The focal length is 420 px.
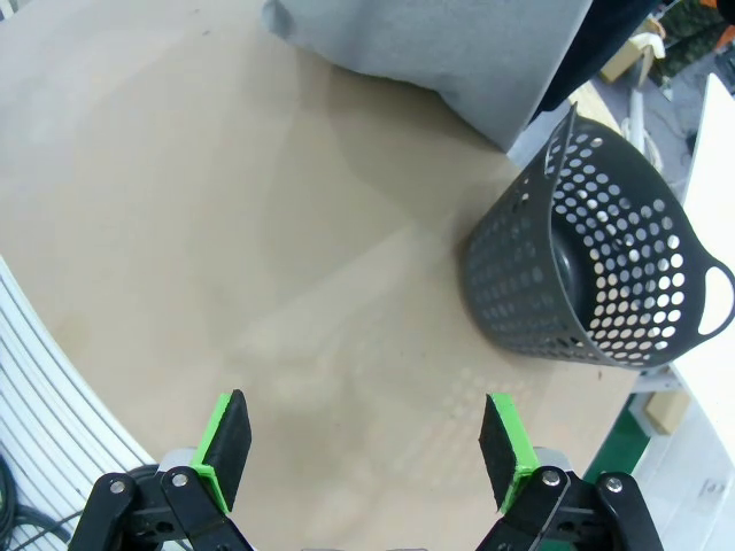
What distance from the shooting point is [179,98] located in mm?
455

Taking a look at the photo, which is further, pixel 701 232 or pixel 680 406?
pixel 680 406

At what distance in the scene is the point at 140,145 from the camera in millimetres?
431

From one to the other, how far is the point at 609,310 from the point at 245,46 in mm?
612

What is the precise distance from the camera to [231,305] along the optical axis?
0.422 metres

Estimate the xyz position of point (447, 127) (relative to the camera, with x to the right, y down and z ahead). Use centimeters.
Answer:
(10.9, -21.9, 53.8)

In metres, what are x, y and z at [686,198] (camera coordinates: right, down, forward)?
(0.686, -0.191, 0.696)

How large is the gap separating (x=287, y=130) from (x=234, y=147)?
0.069 meters

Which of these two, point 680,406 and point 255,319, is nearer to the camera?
point 255,319

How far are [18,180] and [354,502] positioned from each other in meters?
0.566

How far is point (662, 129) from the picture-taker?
2012 mm

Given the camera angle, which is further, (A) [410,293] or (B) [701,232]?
(B) [701,232]

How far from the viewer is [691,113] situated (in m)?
2.192

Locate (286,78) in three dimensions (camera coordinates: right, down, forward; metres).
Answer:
(-0.108, -0.275, 0.496)

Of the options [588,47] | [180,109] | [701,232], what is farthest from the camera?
[701,232]

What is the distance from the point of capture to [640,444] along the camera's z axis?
4.596 ft

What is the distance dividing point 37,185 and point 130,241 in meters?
0.166

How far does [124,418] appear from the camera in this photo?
1.211 feet

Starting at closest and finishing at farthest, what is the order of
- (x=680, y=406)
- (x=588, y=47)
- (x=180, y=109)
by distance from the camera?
(x=588, y=47) → (x=180, y=109) → (x=680, y=406)

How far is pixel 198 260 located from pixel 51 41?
1.528ft

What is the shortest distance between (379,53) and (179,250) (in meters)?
0.316

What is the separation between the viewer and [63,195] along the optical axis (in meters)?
0.395

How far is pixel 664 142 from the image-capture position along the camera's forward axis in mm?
1982
